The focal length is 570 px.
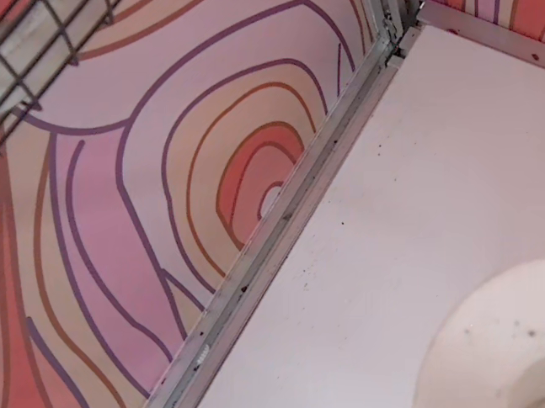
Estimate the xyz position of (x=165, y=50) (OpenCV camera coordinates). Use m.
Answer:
(-0.054, -0.079, 0.376)

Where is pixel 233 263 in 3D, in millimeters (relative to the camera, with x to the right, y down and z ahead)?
(-27, 48, 495)

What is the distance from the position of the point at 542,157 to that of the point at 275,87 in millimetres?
205

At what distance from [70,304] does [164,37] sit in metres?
0.158

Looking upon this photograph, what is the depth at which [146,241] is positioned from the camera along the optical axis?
41.5 cm

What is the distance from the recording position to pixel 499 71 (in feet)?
1.394

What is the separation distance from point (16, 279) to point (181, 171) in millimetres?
114

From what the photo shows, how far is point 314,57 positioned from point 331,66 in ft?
0.088

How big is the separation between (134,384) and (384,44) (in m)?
0.339

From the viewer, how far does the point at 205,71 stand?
405mm

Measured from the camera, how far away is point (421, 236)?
390 mm

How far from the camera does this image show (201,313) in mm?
486

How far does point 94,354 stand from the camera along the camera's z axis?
0.415 m

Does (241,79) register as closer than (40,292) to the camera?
No

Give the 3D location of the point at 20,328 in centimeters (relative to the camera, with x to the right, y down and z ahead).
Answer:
(-13.3, 6.9, 36.7)

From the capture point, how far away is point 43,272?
14.43 inches

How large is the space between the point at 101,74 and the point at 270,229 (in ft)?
0.612

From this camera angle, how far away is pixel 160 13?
365 millimetres

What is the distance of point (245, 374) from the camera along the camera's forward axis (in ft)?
1.298
